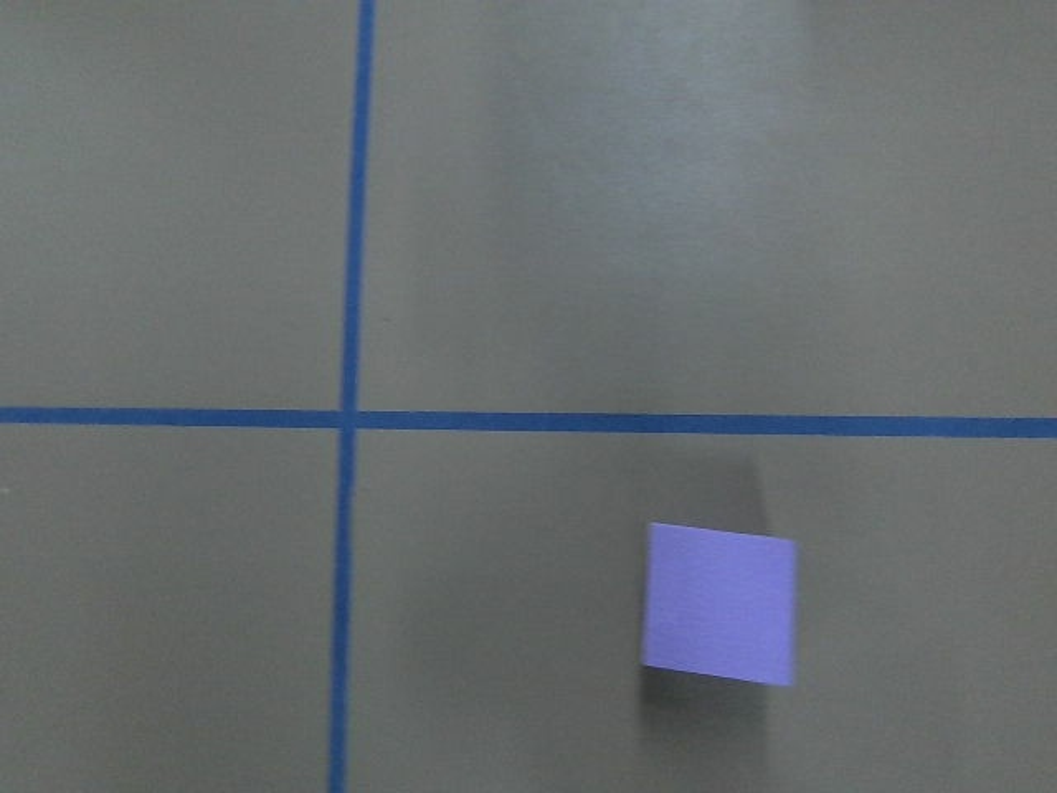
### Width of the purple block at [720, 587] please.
About 6.1 centimetres across.

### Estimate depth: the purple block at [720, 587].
About 32.7 centimetres.

